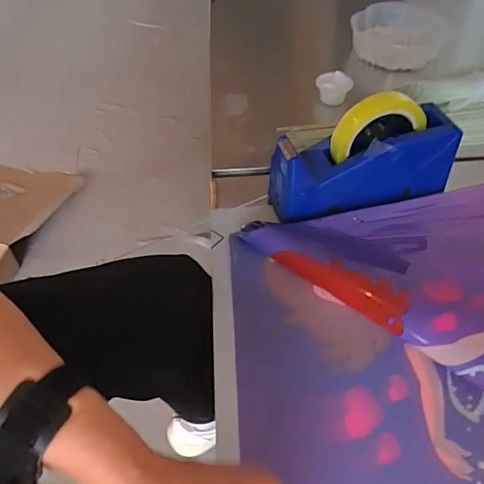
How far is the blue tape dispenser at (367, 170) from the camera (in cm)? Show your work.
Opposite edges: (268, 182), (460, 142)
True size ≈ 21.6 cm
Apparent size = √((460 - 268)² + (182 - 142)²) = 196 px
Focal length ≈ 450 px
Depth = focal length · true size / apparent size = 450 · 21.6 / 196 = 49.6 cm
